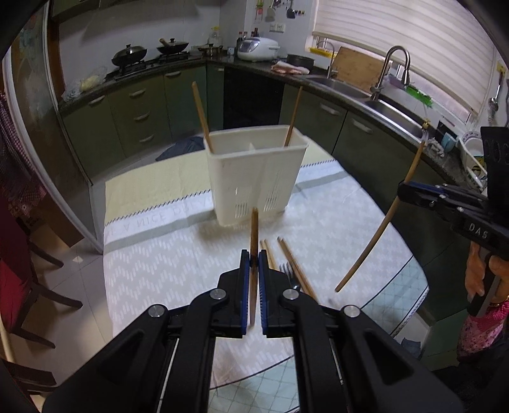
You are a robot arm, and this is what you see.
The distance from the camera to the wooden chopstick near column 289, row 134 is 0.296 m.
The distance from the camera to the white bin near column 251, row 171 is 0.268 m.
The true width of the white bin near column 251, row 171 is 0.138 m.
